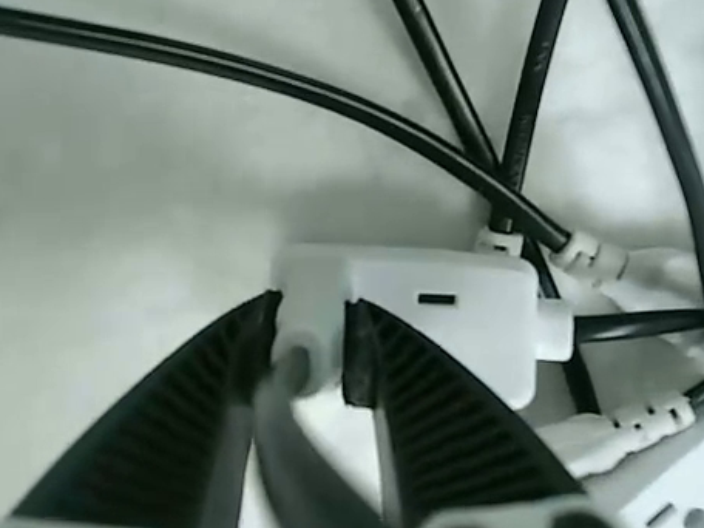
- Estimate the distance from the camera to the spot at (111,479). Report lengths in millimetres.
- about 88 mm
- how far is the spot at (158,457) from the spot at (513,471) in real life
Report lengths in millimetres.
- about 46 mm
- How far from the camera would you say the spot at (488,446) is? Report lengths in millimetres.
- about 95 mm
